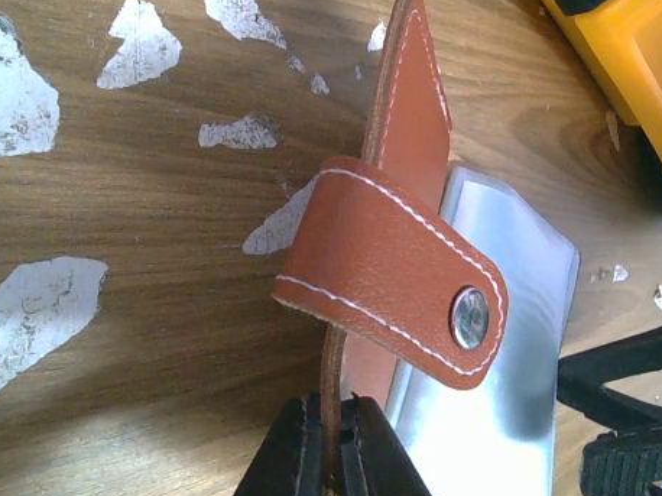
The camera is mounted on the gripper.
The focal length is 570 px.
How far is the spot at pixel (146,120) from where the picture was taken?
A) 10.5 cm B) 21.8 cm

A)

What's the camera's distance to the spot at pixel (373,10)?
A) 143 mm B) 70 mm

A)

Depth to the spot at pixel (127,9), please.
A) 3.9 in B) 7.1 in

A)

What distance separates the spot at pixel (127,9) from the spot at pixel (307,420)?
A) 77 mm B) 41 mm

A)

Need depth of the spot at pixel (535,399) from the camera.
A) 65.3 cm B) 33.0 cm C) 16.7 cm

C)

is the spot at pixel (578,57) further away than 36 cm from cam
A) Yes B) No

B)

